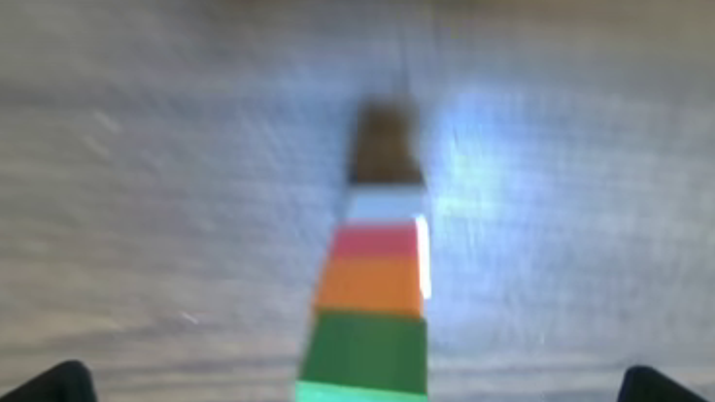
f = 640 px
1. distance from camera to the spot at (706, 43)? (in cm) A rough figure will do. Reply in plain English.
In this image, the depth of the spot at (706, 43) is roughly 19 cm.
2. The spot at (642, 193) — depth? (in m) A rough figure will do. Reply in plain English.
The camera sees the spot at (642, 193) at a depth of 0.21 m.
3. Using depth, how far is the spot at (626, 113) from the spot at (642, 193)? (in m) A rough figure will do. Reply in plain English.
The vector from the spot at (626, 113) to the spot at (642, 193) has a length of 0.03 m.
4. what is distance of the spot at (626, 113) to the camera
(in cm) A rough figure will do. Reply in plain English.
The depth of the spot at (626, 113) is 20 cm.
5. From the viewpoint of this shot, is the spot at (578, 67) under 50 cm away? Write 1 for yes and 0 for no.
1
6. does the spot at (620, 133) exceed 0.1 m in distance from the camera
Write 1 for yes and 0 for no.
1
